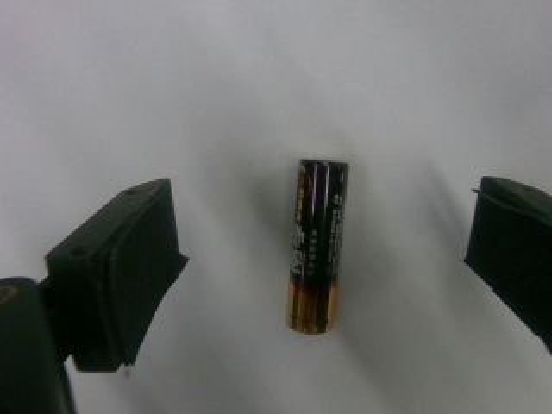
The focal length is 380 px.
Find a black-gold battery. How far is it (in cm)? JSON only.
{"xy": [323, 175], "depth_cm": 10.1}
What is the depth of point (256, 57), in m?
0.110
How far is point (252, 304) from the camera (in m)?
0.118
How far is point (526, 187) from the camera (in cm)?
8.3
